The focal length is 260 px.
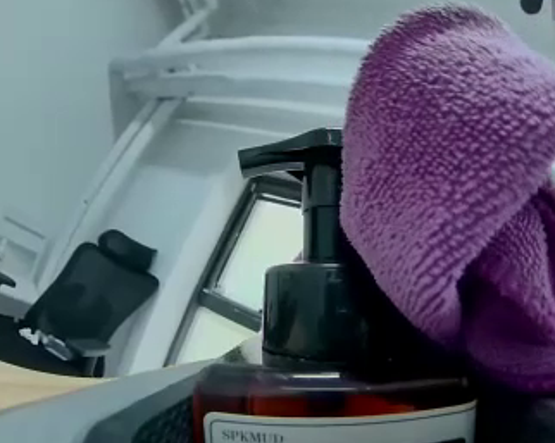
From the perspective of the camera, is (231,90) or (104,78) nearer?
(231,90)

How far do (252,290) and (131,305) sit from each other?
2.135ft

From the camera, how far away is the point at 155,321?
130.7 centimetres

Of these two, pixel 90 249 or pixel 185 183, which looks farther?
pixel 185 183

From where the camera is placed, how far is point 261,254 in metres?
1.593

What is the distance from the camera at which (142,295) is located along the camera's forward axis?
123.3cm

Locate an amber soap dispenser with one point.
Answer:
(343, 428)

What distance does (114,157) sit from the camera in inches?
62.78

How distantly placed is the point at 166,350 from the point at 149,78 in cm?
174.8

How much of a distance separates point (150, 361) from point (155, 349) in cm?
7.5

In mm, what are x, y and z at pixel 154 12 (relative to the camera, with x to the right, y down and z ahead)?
(-1029, -1624, 1725)

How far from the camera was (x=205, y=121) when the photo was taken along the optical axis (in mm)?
1804

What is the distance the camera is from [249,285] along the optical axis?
1.540 metres

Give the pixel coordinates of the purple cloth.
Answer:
[473,204]

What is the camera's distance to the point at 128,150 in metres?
1.578

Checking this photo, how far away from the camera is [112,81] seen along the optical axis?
1.701 m

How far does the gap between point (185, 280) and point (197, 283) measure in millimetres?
109

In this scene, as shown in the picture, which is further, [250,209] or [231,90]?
[250,209]

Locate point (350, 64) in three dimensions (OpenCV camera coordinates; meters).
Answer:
(0.284, -0.660, 0.971)
